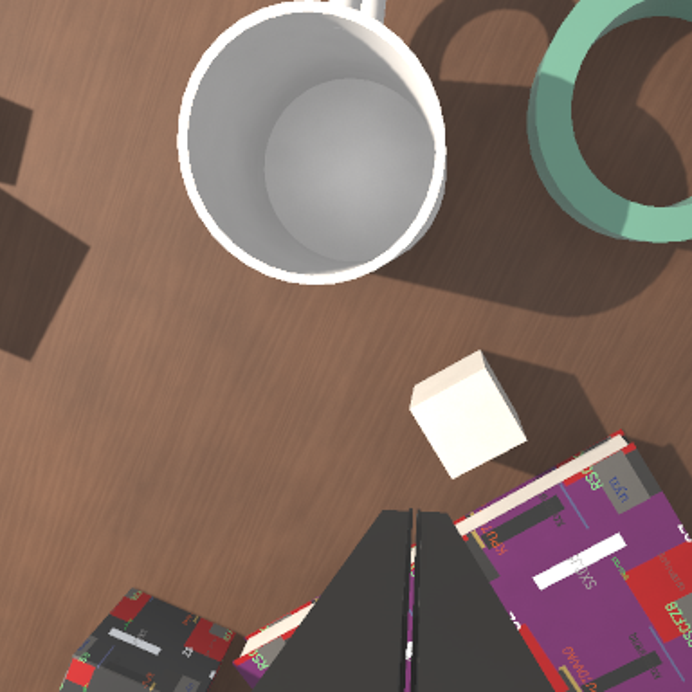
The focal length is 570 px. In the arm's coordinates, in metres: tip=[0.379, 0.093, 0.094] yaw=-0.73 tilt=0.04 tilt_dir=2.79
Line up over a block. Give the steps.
Block: pixel (465, 415)
Spot straight below the gripper: (428, 400)
Gap right in the image ≈ 0.015 m
Gap up in the image ≈ -0.006 m
Image right, in the arm's axes = (cos(yaw), sin(yaw)) = (cos(-0.73), sin(-0.73)) = (0.745, -0.667)
Image up, in the arm's axes = (-sin(yaw), cos(yaw)) = (0.667, 0.745)
Move = gap right * image right + gap up * image up = 0.015 * (0.745, -0.667) + (-0.006) * (0.667, 0.745) = (0.007, -0.014) m
New position = tip + move = (0.379, 0.093) + (0.007, -0.014) = (0.386, 0.079) m
Distance to move = sqrt(0.007^2 + (-0.014)^2) = 0.016 m
Lined up already (within 0.02 m)? 0.016 < 0.02, so yes
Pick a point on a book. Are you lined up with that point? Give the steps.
Book: pixel (591, 584)
Spot straight below the gripper: (428, 400)
Gap right in the image ≈ 0.079 m
Gap up in the image ≈ -0.089 m
Image right, in the arm's axes = (cos(yaw), sin(yaw)) = (cos(-0.73), sin(-0.73)) = (0.745, -0.667)
Image up, in the arm's axes = (-sin(yaw), cos(yaw)) = (0.667, 0.745)
Move = gap right * image right + gap up * image up = 0.079 * (0.745, -0.667) + (-0.089) * (0.667, 0.745) = (-0.001, -0.119) m
New position = tip + move = (0.379, 0.093) + (-0.001, -0.119) = (0.378, -0.026) m
Distance to move = sqrt((-0.001)^2 + (-0.119)^2) = 0.119 m
Lined up (within 0.02 m)? 0.119 >= 0.02, so no
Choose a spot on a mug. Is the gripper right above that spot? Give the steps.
Mug: pixel (312, 141)
Spot straight below the gripper: (428, 400)
Gap right in the image ≈ -0.055 m
Gap up in the image ≈ 0.102 m
Image right, in the arm's axes = (cos(yaw), sin(yaw)) = (cos(-0.73), sin(-0.73)) = (0.745, -0.667)
Image up, in the arm's axes = (-sin(yaw), cos(yaw)) = (0.667, 0.745)
Move = gap right * image right + gap up * image up = -0.055 * (0.745, -0.667) + 0.102 * (0.667, 0.745) = (0.027, 0.113) m
New position = tip + move = (0.379, 0.093) + (0.027, 0.113) = (0.406, 0.206) m
Distance to move = sqrt(0.027^2 + 0.113^2) = 0.116 m
Lined up (within 0.02 m)? 0.116 >= 0.02, so no
